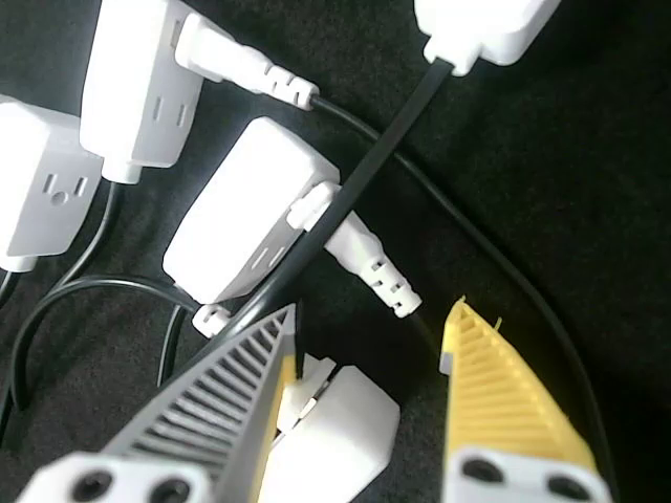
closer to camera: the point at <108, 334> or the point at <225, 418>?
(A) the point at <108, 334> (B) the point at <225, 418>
(B)
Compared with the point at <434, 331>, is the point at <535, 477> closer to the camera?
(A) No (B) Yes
(B)
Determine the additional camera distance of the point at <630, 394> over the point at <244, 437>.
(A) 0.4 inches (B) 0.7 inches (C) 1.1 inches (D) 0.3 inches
(C)
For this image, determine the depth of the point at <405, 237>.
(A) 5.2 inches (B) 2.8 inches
(A)
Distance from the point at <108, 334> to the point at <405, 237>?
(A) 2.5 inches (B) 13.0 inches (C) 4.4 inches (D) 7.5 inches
(C)
